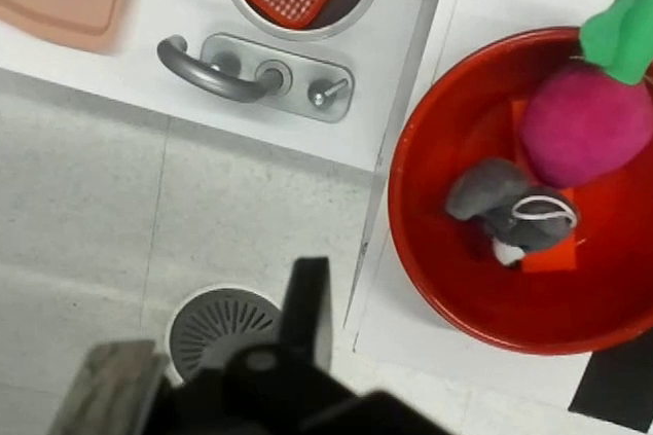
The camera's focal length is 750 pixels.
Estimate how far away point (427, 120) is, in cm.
35.3
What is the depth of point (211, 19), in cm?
77.4
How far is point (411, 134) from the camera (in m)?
0.35
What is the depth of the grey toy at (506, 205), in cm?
37.2
